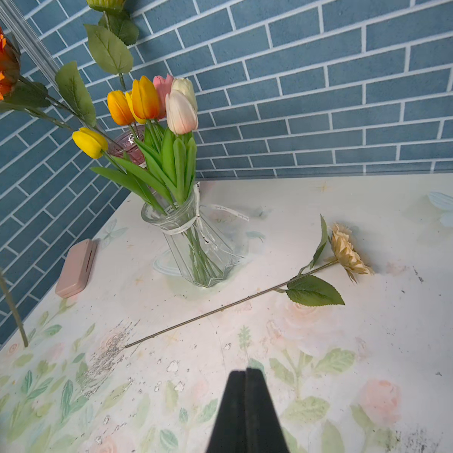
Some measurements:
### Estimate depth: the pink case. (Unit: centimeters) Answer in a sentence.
From the look of it, the pink case is 68.1 centimetres from the camera.

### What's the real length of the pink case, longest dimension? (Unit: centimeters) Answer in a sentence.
The longest side of the pink case is approximately 15.3 centimetres.

